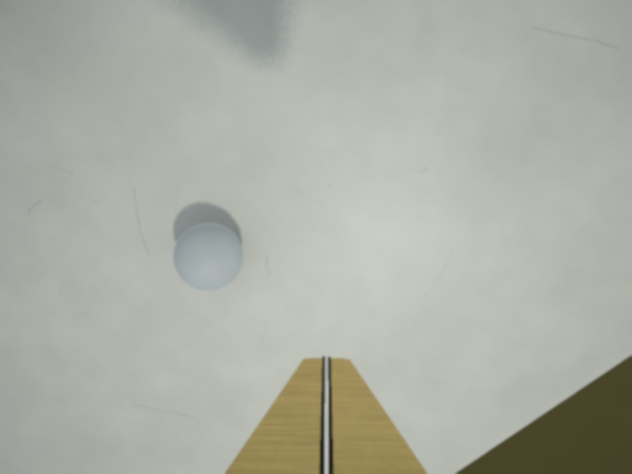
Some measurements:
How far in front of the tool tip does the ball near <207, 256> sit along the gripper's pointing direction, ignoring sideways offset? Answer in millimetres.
138 millimetres
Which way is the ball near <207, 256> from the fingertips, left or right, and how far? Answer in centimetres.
7 centimetres to the left
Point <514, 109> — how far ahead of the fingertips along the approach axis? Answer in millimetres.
175 millimetres
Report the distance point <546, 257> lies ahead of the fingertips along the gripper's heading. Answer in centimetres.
18 centimetres
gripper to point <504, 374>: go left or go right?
right
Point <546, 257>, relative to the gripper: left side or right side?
right
